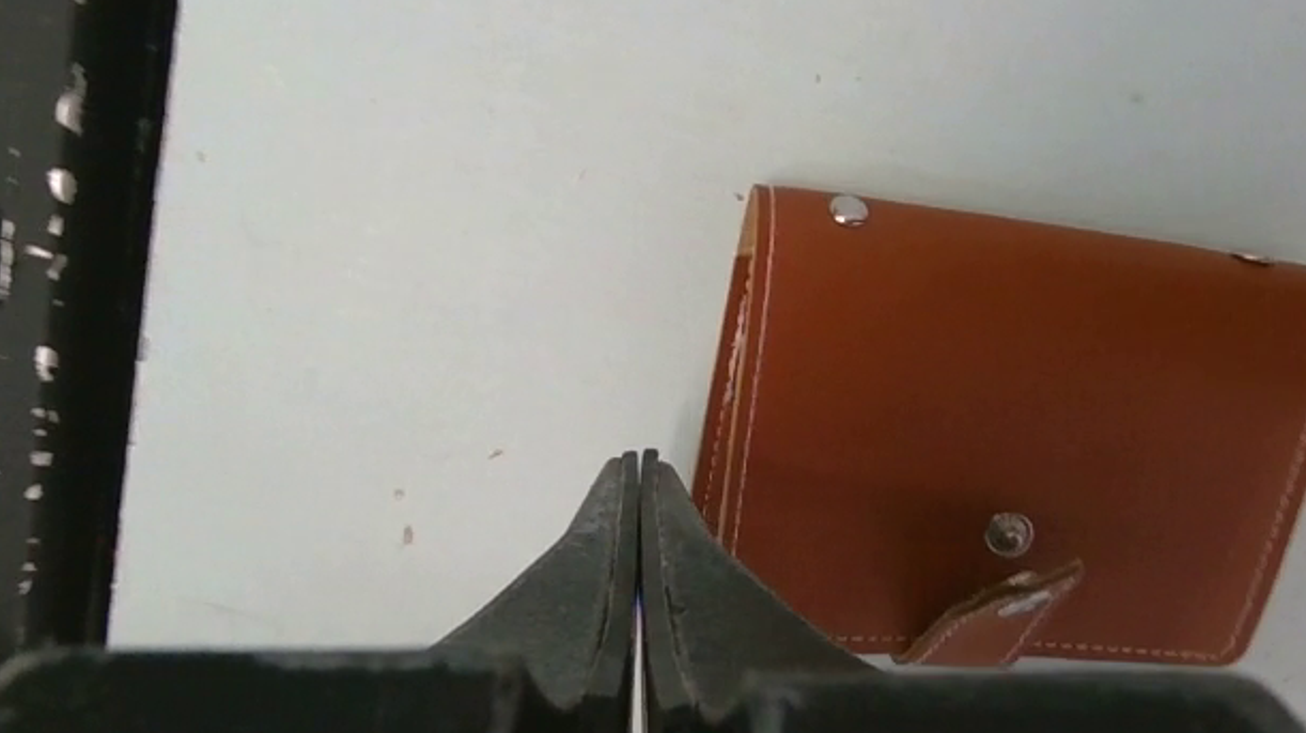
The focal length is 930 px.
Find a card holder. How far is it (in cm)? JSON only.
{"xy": [1020, 398], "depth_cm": 16.0}
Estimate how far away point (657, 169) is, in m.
0.163
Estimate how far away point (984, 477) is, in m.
0.162
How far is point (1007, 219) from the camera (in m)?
0.161
